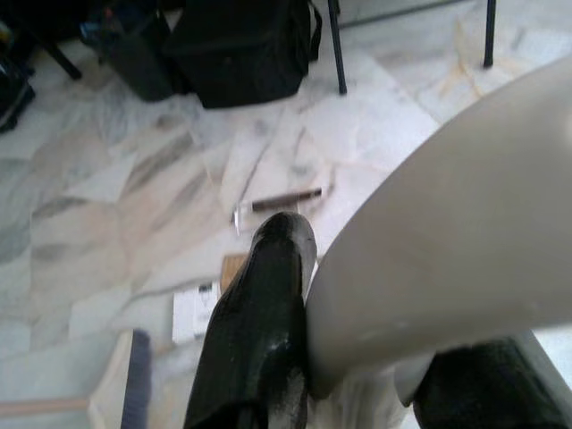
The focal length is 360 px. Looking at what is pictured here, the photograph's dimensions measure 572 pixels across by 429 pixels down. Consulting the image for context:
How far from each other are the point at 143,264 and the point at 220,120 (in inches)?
18.74

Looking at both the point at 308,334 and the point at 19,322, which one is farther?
the point at 19,322

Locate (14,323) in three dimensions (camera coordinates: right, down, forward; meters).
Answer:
(-0.715, 0.305, 0.946)

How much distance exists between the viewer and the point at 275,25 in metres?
0.878

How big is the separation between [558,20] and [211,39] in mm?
904

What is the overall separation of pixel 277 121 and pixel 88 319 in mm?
716

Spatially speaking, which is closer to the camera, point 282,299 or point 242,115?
point 282,299

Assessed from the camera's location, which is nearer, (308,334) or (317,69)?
(308,334)

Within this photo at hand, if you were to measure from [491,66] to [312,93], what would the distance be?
1.544 ft

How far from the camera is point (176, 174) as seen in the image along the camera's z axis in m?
1.034

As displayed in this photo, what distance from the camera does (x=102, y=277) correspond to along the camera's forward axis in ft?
3.060

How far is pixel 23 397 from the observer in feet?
2.777

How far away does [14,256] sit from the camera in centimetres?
105.6

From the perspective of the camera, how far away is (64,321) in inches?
35.57

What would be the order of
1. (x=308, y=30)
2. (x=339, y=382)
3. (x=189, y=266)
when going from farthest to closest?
(x=308, y=30) > (x=189, y=266) > (x=339, y=382)

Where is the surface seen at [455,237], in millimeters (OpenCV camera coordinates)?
(30, 5, 63)

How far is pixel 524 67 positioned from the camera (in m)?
0.897

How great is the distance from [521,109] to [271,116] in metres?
1.014

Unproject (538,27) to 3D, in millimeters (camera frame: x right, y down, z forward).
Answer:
(667, -475, 945)

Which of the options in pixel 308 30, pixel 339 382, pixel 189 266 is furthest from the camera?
pixel 308 30

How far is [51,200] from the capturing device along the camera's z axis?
1127 millimetres

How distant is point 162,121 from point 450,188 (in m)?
1.212

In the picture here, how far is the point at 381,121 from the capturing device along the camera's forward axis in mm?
933
